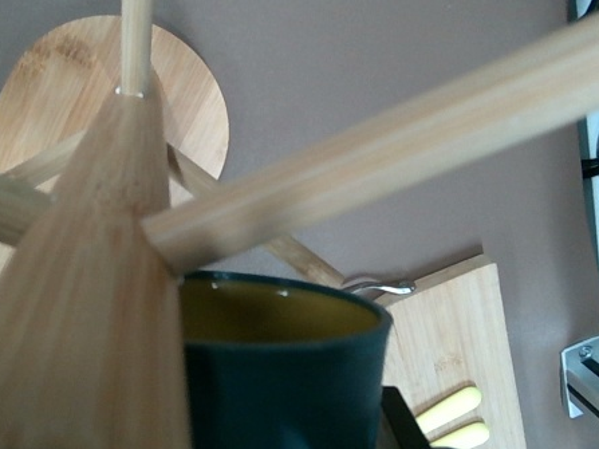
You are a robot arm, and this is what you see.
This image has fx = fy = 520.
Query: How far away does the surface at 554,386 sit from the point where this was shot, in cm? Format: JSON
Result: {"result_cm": 46.9}
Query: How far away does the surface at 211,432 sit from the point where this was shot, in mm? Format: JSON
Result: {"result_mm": 93}
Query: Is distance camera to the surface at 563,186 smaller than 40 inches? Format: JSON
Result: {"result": true}
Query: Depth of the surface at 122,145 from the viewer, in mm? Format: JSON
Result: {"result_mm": 133}
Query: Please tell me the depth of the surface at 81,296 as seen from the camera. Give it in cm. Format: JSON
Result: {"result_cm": 7.8}
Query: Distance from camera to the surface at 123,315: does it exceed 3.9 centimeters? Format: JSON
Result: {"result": true}
